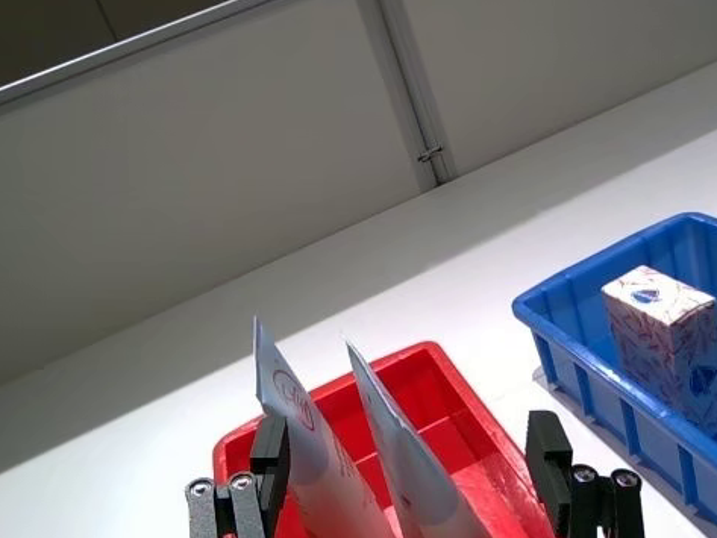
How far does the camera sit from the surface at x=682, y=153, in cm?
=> 71.0 cm
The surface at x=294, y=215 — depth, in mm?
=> 878 mm
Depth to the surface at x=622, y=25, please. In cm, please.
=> 87.5 cm
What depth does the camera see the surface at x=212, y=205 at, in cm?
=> 84.2 cm
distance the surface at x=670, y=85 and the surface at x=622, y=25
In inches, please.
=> 4.9 in
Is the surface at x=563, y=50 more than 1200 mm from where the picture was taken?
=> No
